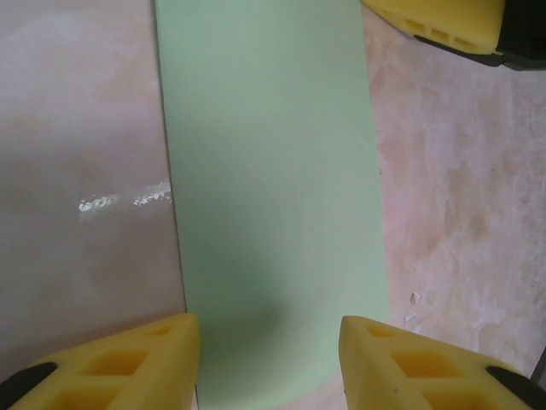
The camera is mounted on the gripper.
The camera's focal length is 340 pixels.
Q: What's farther from the viewpoint: the surface at (322,68) or the surface at (457,223)? Reply in plain English.
A: The surface at (457,223) is further.
Q: Hey, which is nearer the camera, the surface at (380,295) or the surface at (471,130)? Reply in plain English.
A: The surface at (380,295) is in front.
Q: Please tell me whether the surface at (459,261) or the surface at (184,295) is farther from the camera. Reply in plain English.
A: The surface at (459,261) is more distant.
Q: What's the camera depth reading for the surface at (107,282)? Reply in plain English.
A: It's 84 mm away.
Q: I want to know how far the surface at (107,282) is from the surface at (380,295). Reply in plain English.
A: 117 mm or so.
Q: Compute the norm of the vector from the surface at (457,223) to the surface at (184,295). Reply in plain English.
A: About 173 mm, straight-line.
